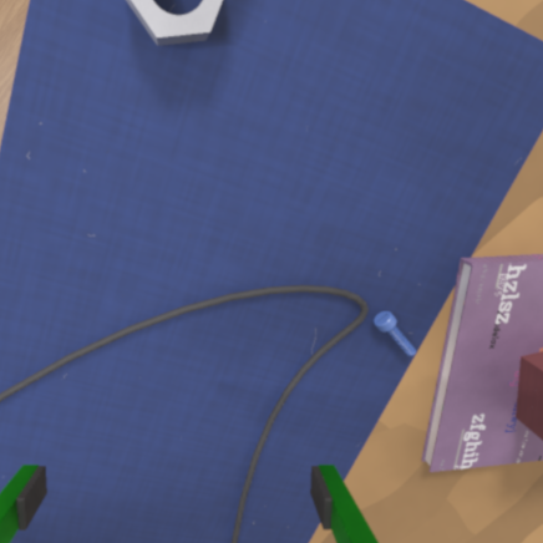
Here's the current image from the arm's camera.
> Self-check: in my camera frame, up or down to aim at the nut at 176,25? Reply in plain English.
Should be up.
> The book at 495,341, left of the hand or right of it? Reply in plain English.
Right, that's it.
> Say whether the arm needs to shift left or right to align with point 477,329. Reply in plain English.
The answer is right.
